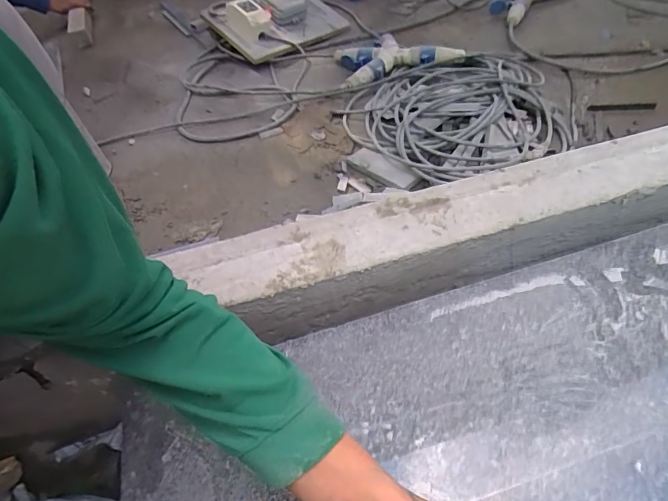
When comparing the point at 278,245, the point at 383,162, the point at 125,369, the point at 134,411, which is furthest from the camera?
the point at 383,162

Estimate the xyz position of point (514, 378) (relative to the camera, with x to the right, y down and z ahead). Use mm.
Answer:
(193, 136, 454)

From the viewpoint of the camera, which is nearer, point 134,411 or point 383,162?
point 134,411

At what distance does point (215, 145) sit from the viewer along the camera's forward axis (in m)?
1.097

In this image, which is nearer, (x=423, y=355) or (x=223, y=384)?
(x=223, y=384)

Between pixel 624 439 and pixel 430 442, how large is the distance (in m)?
0.182

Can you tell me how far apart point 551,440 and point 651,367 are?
14.2 cm

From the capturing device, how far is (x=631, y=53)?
121.2cm

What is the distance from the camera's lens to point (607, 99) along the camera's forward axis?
1062 mm

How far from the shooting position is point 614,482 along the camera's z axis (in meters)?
0.385

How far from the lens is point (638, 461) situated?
392mm

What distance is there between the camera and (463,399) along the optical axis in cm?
44.4

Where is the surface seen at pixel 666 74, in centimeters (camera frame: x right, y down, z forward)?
(89.5, -47.4, 114.9)

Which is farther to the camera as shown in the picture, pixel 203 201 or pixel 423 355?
pixel 203 201

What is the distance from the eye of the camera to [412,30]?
1.430m

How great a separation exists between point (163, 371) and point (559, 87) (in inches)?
50.07

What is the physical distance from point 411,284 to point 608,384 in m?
0.254

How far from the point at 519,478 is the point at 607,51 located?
4.219 ft

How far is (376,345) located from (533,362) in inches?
6.74

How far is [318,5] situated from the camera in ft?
4.843

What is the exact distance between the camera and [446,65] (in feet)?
3.775

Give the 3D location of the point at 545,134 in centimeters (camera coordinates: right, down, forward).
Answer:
(49.1, -27.0, 98.9)

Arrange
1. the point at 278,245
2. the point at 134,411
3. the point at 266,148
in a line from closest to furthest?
the point at 134,411, the point at 278,245, the point at 266,148
